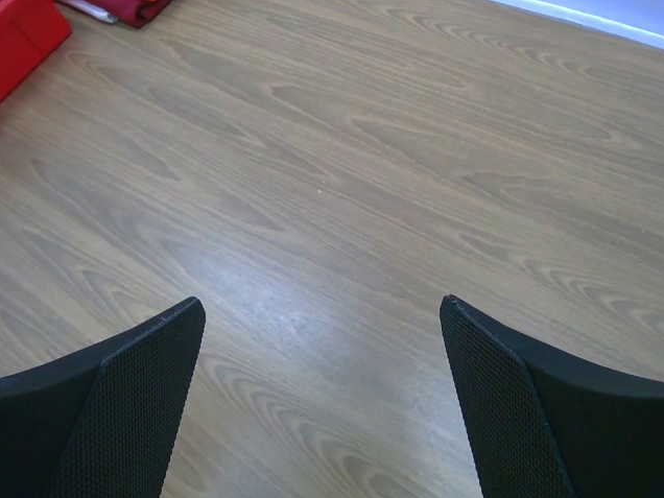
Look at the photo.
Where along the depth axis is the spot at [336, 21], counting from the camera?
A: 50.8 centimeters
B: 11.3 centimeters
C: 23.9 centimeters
A
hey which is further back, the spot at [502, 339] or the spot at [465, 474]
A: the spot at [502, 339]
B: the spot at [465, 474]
B
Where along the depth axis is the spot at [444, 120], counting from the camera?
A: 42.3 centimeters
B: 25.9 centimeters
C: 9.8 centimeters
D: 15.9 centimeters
A
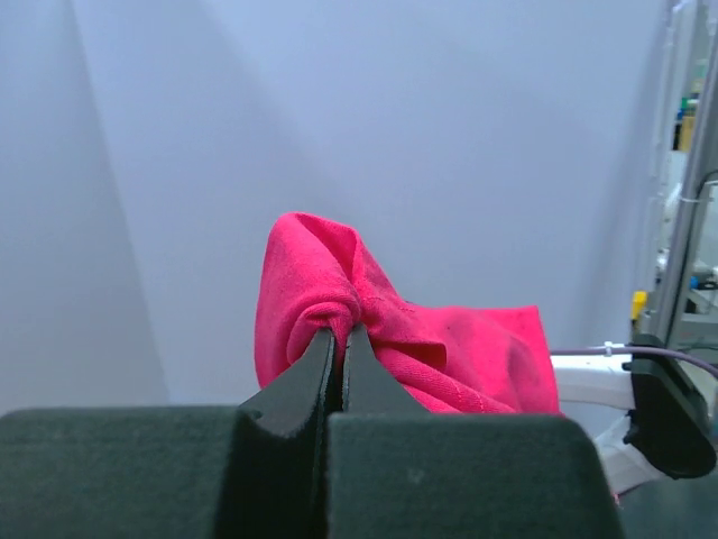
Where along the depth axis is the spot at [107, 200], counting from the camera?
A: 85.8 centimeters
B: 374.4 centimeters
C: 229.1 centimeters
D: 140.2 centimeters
A
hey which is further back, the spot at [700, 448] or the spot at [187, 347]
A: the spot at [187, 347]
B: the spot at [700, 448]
A
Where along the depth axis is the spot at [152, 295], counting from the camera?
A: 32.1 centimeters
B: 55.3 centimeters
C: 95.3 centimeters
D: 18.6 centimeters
C
